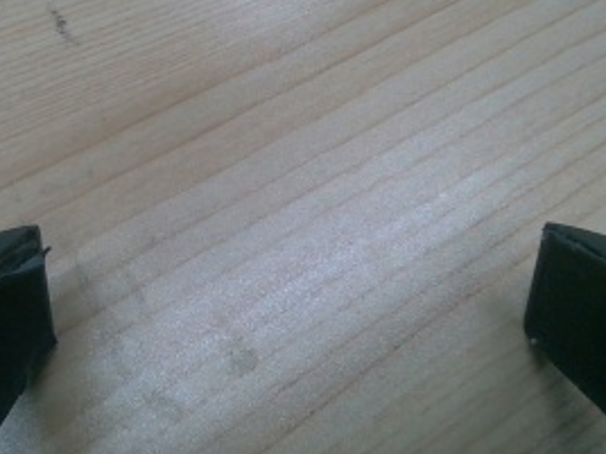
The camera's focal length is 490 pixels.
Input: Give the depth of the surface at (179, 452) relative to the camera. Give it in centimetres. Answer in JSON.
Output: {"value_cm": 8.7}
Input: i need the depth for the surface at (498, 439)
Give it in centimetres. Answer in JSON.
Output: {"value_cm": 9.6}
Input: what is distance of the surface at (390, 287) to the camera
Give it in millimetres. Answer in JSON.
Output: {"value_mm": 105}
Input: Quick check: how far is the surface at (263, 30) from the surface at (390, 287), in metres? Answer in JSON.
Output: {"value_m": 0.077}
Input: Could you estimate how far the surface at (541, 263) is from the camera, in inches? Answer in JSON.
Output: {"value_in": 3.3}
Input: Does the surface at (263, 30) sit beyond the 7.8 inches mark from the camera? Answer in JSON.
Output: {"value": false}
